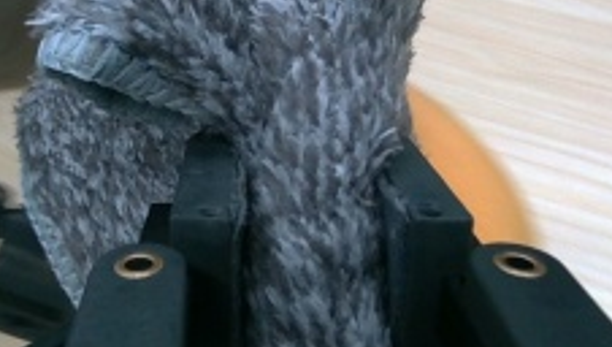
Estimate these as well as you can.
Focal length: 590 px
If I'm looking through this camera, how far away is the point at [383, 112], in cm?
8.7

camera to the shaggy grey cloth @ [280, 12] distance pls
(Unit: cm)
8.7

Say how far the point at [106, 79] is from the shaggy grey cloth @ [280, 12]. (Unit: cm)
2.9

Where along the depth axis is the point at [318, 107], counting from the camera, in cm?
8.5

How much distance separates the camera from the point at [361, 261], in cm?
8.2

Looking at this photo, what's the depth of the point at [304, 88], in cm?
8.5

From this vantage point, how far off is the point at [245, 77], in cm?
9.1

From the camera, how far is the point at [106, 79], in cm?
8.9

